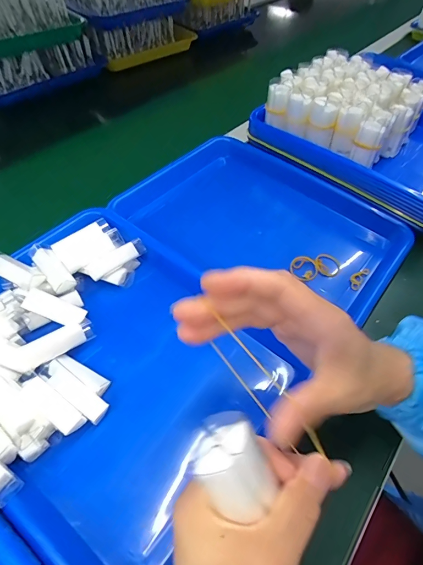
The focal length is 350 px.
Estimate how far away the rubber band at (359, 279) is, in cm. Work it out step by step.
Opposite edges: (367, 268), (353, 290)
Physical size ~ 3.2 cm
Size in the image = sqrt((367 - 353)**2 + (290 - 268)**2) = 26 px
Distance from the camera = focal length * physical size / size in the image = 350 * 3.2 / 26 = 43.1 cm
